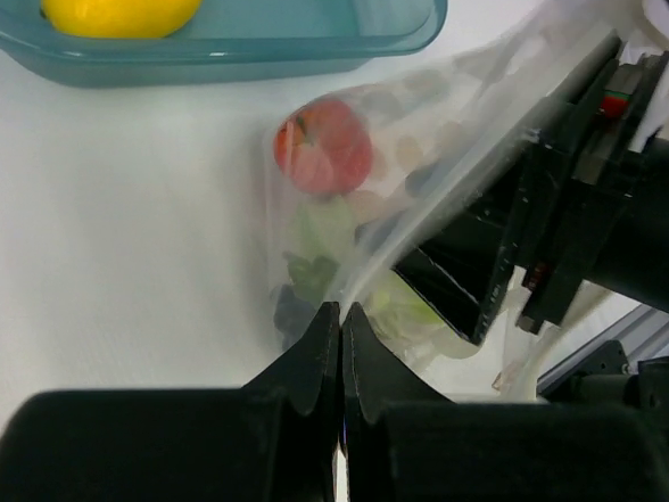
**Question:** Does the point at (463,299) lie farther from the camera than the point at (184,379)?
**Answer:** no

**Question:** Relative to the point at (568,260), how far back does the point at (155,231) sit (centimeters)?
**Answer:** roughly 16.2 cm

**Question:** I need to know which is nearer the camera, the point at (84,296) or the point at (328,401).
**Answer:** the point at (328,401)

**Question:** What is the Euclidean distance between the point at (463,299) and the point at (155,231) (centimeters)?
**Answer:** roughly 21.9 cm

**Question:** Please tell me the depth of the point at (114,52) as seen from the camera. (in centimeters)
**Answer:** roughly 24.0 cm

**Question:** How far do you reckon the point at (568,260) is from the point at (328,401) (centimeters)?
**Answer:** roughly 10.7 cm

